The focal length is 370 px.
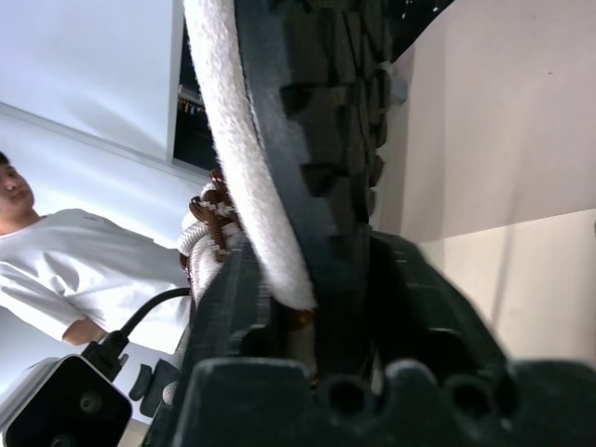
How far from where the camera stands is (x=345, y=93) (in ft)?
0.246

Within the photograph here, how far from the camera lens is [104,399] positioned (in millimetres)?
161

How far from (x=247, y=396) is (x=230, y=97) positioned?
1.93 inches

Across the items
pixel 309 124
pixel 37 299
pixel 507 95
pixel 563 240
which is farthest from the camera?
pixel 37 299

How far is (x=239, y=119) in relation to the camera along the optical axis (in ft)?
0.215

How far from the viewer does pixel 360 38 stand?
0.293 feet

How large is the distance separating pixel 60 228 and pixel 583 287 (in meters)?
1.204

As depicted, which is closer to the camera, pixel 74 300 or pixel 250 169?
pixel 250 169

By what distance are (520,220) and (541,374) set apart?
10.72 inches

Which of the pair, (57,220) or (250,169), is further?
(57,220)

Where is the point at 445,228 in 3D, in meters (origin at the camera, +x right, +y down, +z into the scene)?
(0.153, 0.007, 0.372)

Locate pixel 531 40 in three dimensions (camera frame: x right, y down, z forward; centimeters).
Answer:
(22.4, -17.0, 34.4)

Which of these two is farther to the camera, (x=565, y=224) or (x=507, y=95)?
(x=507, y=95)

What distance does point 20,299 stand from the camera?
0.940 metres

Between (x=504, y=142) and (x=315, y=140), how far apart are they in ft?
1.091

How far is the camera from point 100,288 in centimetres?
100.7

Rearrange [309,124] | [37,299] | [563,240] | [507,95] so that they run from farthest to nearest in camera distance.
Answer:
1. [37,299]
2. [507,95]
3. [563,240]
4. [309,124]

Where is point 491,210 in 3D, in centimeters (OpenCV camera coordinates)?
(17.3, -0.9, 32.1)

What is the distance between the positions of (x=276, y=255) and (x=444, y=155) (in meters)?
0.398

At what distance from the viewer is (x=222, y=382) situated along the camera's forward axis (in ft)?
0.185

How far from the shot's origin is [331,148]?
0.224 ft

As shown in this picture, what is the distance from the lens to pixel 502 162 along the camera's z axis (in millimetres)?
329

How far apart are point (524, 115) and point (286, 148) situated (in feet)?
1.108
